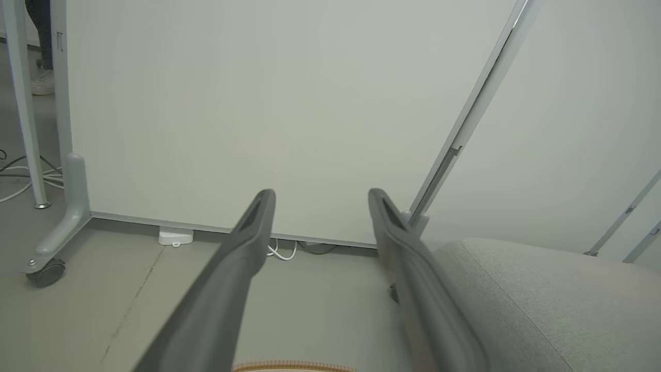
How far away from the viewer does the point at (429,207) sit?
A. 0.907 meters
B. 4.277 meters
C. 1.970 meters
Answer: A
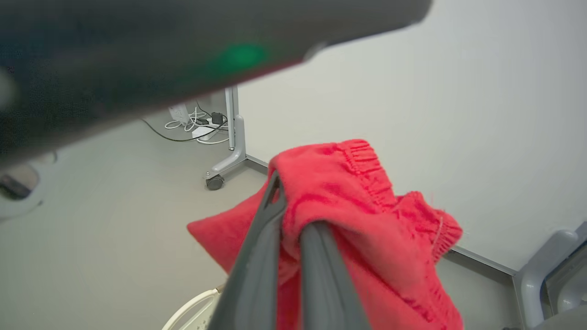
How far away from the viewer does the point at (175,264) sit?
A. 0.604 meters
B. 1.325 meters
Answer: A
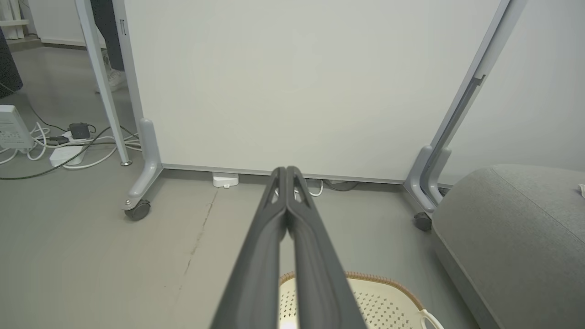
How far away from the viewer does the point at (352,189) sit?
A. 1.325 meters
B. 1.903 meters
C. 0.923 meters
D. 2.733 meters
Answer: C
